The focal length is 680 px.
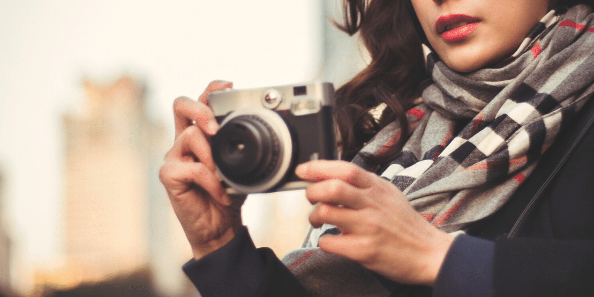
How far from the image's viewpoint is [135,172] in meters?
55.7

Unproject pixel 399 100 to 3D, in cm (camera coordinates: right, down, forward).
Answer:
(23, -11, 151)

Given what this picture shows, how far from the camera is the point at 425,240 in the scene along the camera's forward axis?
3.02 ft

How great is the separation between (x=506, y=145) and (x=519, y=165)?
0.13 ft

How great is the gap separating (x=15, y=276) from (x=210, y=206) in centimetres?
4404

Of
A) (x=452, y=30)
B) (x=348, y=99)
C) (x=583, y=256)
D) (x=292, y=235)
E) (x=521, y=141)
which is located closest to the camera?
(x=583, y=256)

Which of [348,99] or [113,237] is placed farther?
[113,237]

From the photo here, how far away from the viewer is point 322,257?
1.25m

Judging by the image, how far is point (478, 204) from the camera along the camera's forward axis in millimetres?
1125

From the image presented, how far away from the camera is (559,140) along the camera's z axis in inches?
45.9

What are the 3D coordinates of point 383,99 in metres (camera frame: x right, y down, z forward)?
(0.19, -0.11, 1.50)

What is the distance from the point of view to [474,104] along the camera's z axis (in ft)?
4.22

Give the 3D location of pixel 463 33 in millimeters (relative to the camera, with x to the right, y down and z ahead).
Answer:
(317, -220, 1283)

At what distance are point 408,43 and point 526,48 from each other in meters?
0.37

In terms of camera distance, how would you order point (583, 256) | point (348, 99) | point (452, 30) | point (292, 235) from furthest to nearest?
1. point (292, 235)
2. point (348, 99)
3. point (452, 30)
4. point (583, 256)

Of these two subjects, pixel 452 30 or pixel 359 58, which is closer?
pixel 452 30

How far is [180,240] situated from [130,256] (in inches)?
400

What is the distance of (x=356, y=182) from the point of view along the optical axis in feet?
2.97

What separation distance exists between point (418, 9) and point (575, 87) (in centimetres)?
39

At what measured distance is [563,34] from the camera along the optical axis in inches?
48.1

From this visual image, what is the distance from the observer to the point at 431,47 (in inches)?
57.7

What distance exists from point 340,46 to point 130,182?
55.6 meters

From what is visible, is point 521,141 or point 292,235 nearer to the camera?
point 521,141
